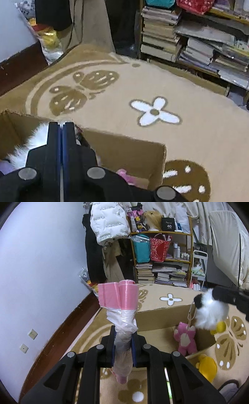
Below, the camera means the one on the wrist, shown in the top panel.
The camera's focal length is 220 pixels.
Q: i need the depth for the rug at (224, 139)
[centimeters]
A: 42.8
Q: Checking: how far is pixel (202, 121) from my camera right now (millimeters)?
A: 462
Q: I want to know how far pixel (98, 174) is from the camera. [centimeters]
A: 8.1
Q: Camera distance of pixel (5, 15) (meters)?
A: 1.034
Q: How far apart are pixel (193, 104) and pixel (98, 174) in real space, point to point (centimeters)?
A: 45.1
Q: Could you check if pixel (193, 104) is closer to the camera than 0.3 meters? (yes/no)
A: No.
